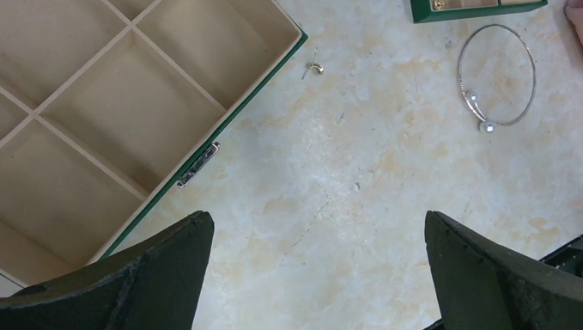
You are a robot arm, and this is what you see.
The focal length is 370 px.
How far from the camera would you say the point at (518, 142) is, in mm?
~394 millimeters

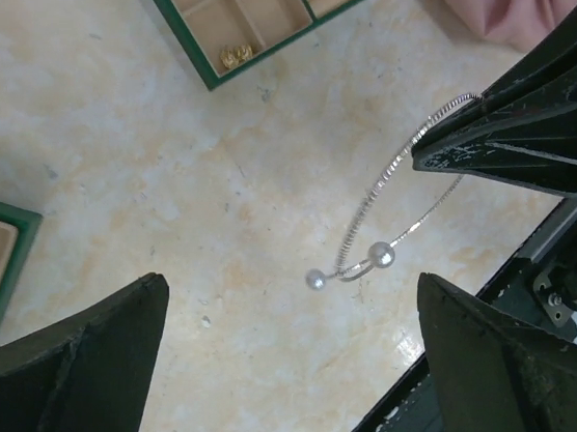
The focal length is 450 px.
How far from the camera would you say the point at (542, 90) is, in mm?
~181 millimeters

